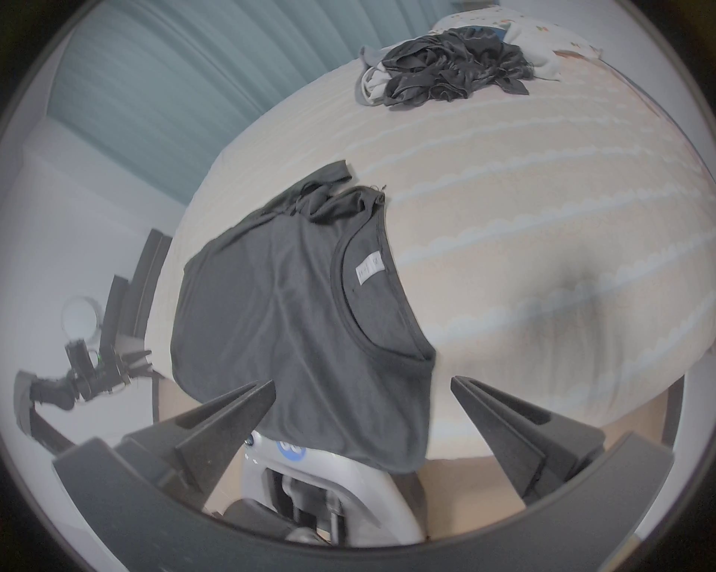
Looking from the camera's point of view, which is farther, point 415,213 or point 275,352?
point 275,352

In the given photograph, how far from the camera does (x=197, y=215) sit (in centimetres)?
65.3

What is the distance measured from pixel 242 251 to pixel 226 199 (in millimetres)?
331

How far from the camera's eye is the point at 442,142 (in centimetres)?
20.7

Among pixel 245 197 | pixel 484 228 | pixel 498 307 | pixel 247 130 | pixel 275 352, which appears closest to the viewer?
pixel 498 307

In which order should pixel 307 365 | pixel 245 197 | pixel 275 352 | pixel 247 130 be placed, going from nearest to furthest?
1. pixel 307 365
2. pixel 275 352
3. pixel 245 197
4. pixel 247 130

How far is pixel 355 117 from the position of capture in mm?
325

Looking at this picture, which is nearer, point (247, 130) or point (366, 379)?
point (366, 379)

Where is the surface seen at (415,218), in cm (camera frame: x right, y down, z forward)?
(6.1, -7.0, 19.0)

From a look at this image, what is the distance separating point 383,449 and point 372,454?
0.036 ft

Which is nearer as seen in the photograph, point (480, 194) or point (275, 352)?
point (480, 194)

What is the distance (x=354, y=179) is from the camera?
0.251 metres

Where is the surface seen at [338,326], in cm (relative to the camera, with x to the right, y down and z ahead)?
(-1.8, 4.0, 18.9)

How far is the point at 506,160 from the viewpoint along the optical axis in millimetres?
160

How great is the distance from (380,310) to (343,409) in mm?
96

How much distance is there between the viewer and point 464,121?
203 mm

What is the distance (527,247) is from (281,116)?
97.0 cm

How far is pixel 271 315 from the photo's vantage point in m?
0.236

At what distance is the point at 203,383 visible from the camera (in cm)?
27.9

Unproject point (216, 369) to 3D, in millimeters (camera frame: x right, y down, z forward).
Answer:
(-239, 141, 268)

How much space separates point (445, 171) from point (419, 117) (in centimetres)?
14.9

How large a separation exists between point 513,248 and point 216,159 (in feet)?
5.628

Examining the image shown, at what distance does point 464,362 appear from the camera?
0.432ft
